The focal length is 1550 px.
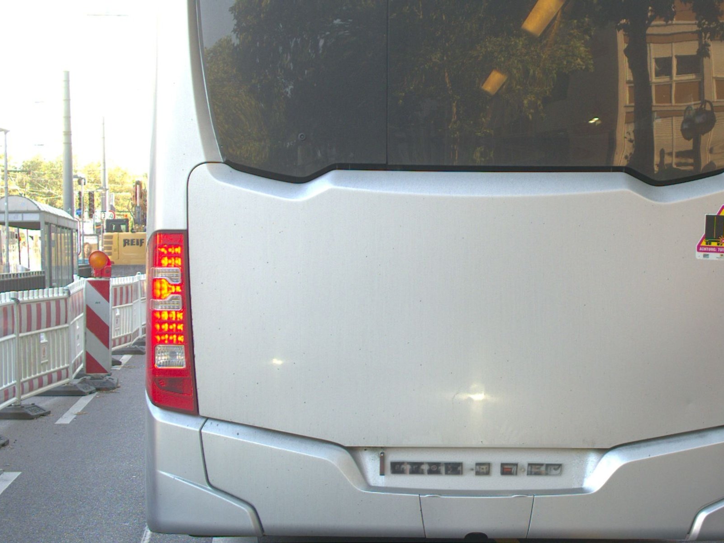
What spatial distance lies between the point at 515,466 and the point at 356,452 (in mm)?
587

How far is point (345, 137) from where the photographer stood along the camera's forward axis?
18.6 feet

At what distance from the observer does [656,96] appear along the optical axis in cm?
567

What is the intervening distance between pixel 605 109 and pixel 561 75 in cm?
21

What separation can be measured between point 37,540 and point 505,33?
13.1 ft

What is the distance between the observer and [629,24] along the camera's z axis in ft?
18.6

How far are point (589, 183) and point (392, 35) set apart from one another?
0.91 m

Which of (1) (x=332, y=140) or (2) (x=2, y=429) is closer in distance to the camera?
(1) (x=332, y=140)

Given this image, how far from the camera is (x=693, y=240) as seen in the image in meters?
5.68

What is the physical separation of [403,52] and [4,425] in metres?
8.49

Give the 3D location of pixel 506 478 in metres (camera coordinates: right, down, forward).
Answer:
(0.53, 0.76, 5.72)

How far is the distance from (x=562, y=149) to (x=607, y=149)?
0.56 ft

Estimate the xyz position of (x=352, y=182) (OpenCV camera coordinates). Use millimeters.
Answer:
(-38, -353, 6155)

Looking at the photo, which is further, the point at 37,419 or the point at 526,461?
the point at 37,419

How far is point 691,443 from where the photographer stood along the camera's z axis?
569 cm

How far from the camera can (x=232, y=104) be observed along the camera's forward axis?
18.8ft

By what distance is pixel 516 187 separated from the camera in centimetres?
568

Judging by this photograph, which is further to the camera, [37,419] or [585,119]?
[37,419]

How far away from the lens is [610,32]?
5625 millimetres

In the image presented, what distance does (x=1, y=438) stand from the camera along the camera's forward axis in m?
11.6

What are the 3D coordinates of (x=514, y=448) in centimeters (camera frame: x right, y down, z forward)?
(57, 65, 574)
